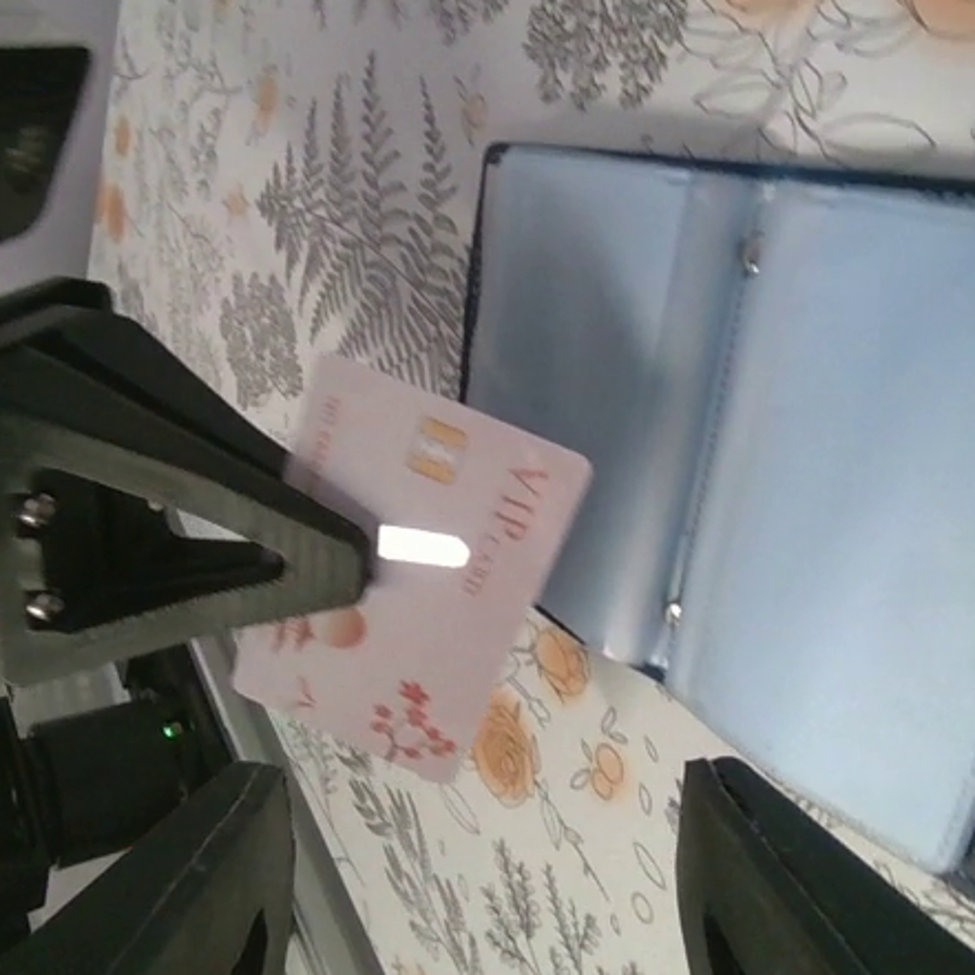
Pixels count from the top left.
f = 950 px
### If the camera wanted to lean toward the open holder seen at column 907, row 509, which way would it lean, right or left?
Right

### If the open holder seen at column 907, row 509 were slid sideways to the nearer side edge of the photo, which edge would it reach, left or right?
Right

